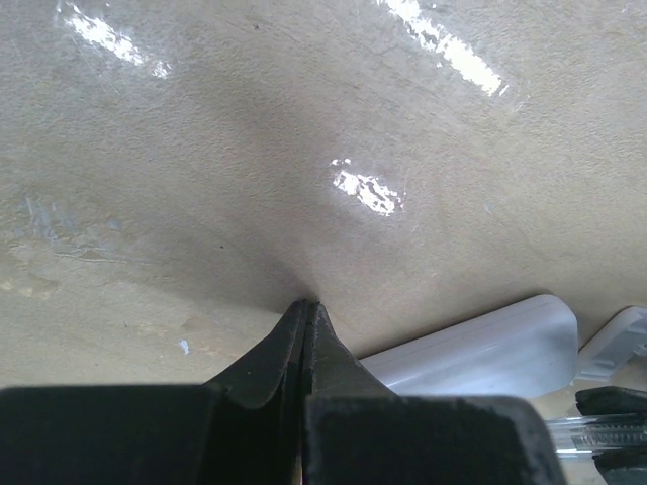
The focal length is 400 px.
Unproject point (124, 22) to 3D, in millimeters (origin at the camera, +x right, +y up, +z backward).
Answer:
(-47, 51, -89)

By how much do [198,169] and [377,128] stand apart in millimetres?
52

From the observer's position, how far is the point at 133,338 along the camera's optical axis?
14.7 centimetres

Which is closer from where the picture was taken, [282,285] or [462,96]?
[462,96]

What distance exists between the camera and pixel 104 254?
124mm

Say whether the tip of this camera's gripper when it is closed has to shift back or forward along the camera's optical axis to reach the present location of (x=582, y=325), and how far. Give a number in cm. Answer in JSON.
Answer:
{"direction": "forward", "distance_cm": 3.2}

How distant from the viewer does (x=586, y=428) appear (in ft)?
0.408

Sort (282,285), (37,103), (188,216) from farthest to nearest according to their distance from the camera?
(282,285) → (188,216) → (37,103)

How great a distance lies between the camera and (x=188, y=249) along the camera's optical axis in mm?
127

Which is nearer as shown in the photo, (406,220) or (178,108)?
(178,108)

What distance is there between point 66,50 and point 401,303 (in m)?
0.130

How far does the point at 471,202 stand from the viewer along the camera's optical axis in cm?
13.2

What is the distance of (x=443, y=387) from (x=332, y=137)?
111mm

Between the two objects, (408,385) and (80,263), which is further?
(408,385)

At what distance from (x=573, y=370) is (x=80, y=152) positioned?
20.2 centimetres

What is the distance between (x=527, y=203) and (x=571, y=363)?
80 mm

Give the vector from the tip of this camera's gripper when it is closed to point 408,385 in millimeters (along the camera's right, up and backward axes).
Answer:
(40, -31, -9)

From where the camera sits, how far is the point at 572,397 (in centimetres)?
21.9

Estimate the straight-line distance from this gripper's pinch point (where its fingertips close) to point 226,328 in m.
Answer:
0.032

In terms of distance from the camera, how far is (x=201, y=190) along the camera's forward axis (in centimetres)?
11.6

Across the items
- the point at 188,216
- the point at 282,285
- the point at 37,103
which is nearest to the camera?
the point at 37,103

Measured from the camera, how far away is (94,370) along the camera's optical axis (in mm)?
154

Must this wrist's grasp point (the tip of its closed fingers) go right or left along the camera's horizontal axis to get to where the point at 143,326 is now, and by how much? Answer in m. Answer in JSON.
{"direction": "left", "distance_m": 0.061}

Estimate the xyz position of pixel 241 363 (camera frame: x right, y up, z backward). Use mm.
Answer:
(-20, -27, -89)

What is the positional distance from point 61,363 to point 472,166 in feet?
0.543

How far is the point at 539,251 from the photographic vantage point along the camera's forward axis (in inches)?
5.87

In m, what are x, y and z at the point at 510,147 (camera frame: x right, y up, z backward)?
(0.056, 0.031, -0.121)
